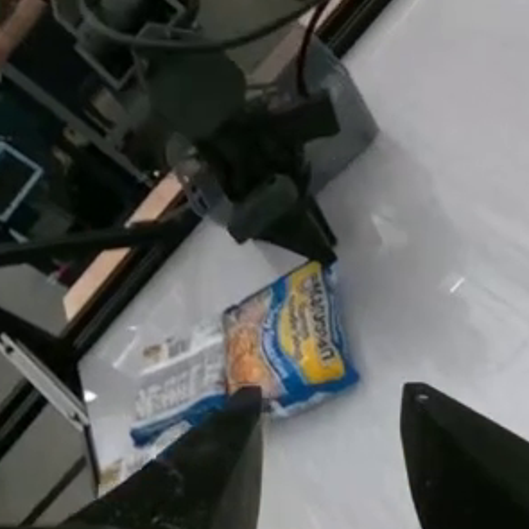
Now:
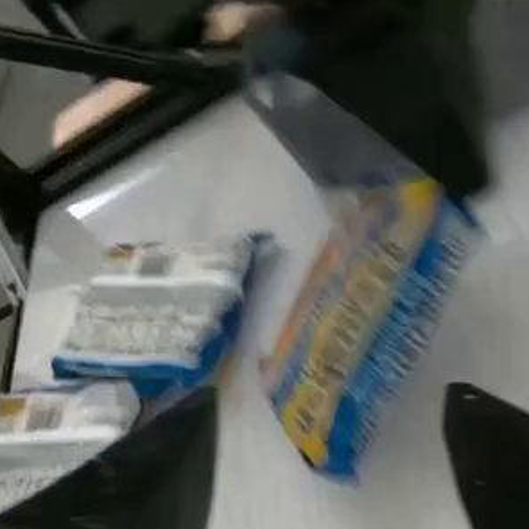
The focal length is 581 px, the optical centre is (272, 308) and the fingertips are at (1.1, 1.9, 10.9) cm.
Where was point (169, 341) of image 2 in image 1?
[203, 384]
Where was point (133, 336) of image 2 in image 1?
[179, 393]
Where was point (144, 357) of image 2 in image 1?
[190, 401]
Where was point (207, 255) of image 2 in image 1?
[209, 328]
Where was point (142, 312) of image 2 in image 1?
[180, 378]
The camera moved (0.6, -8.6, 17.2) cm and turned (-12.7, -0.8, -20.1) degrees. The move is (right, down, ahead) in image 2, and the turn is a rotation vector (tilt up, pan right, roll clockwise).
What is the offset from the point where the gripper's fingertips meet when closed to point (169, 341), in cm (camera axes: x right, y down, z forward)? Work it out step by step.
Match in image 1: (203, 384)
Lens distortion: small
Without the rotation = (203, 384) rotated by (12.7, 0.8, 20.1) degrees = (212, 230)
Parallax in y = 230 - 341 = -111 px
Pixels from centre = 230 - 308 = -78 px
Depth = (focal length · move down - pixels from centre · move ahead) / parallax = (581 · (-8.6) - (-78) · 17.2) / (-111) = (-4996.6 - (-1341.6)) / (-111) = -3655 / (-111) = 32.9 cm
Right of the camera = (x - centre x) · depth / focal length = (169 - 272) · 32.9 / 581 = -5.8 cm
Down from the camera = (y - centre y) · depth / focal length = (341 - 308) · 32.9 / 581 = 1.9 cm
From the fingertips = (right, down, depth) - fingertips = (-5.8, 1.9, 32.9) - (1.1, 1.9, 10.9) = (-6.9, 0.0, 22.0) cm
Between the fingers? no
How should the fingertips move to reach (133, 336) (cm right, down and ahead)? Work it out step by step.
Match in image 1: (179, 393)
Lens distortion: small
Without the rotation = (179, 393) rotated by (12.7, 0.8, 20.1) degrees = (186, 231)
Parallax in y = 231 - 336 = -105 px
Pixels from centre = 231 - 308 = -77 px
Depth = (focal length · move down - pixels from centre · move ahead) / parallax = (581 · (-8.6) - (-77) · 17.2) / (-105) = (-4996.6 - (-1324.4)) / (-105) = -3672.2 / (-105) = 35.0 cm
Right of the camera = (x - centre x) · depth / focal length = (133 - 272) · 35.0 / 581 = -8.4 cm
Down from the camera = (y - centre y) · depth / focal length = (336 - 308) · 35.0 / 581 = 1.7 cm
From the fingertips = (right, down, depth) - fingertips = (-8.4, 1.7, 35.0) - (1.1, 1.9, 10.9) = (-9.5, -0.2, 24.1) cm
Between the fingers? no
